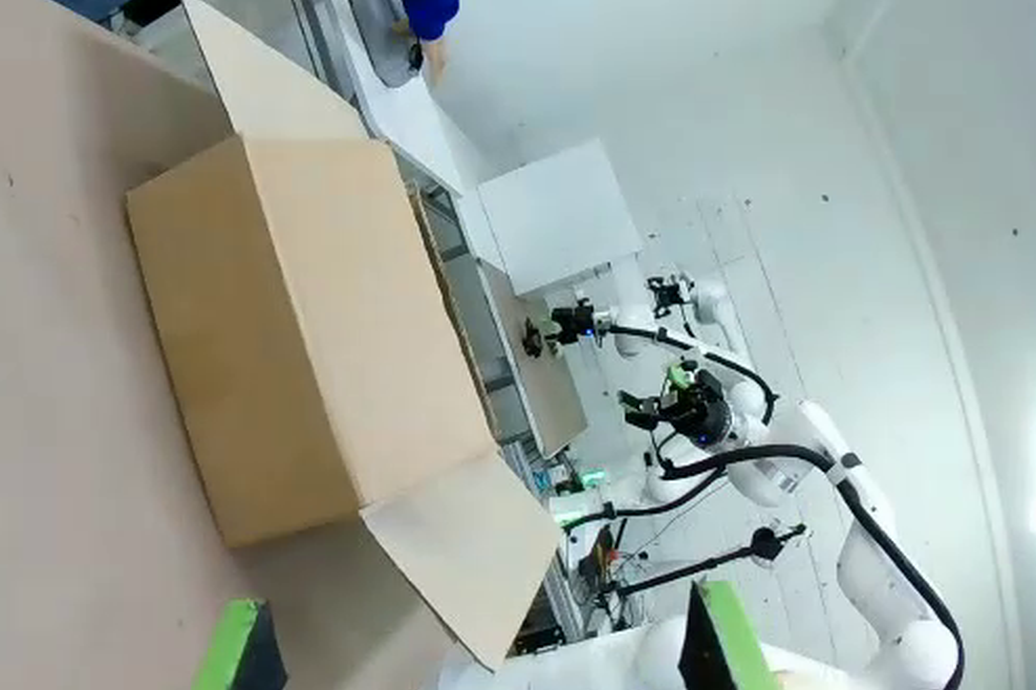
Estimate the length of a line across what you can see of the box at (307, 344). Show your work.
Real size ≈ 18.8 cm
Endpoints: (179, 401), (437, 288)
Size in the image = √((437 - 179)² + (401 - 288)²) = 282 px
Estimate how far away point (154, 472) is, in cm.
43.4
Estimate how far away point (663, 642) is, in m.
0.913
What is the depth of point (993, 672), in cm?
286.4
